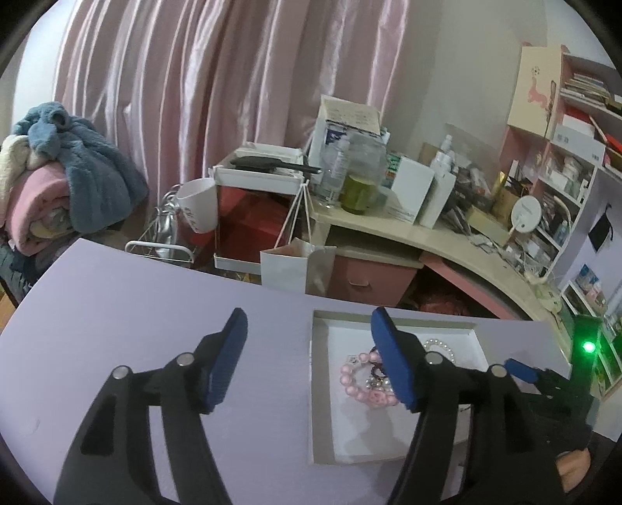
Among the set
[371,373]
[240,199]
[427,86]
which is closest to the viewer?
[371,373]

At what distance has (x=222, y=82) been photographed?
642mm

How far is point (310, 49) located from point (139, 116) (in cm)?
70.6

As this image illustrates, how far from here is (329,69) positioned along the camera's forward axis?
0.690m

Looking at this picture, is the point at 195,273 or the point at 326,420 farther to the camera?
the point at 195,273

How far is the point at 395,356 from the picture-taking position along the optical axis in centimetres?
8.1

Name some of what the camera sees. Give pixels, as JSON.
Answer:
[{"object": "pink bracelet", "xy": [350, 379]}]

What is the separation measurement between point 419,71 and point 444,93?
0.494 ft

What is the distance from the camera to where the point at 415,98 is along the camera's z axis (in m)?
0.752

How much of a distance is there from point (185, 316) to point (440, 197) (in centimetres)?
74.6

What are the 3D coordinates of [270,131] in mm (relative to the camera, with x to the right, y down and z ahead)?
(-142, -438, 768)

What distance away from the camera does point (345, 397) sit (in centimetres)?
22.9

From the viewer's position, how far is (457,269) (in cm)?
66.1

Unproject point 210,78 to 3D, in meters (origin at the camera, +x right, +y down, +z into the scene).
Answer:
(-0.350, -0.615, 0.614)

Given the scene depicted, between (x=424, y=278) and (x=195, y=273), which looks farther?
(x=424, y=278)

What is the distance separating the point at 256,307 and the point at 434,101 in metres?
1.027

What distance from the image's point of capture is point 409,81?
2.318 feet

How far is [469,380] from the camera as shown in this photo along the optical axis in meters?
0.062
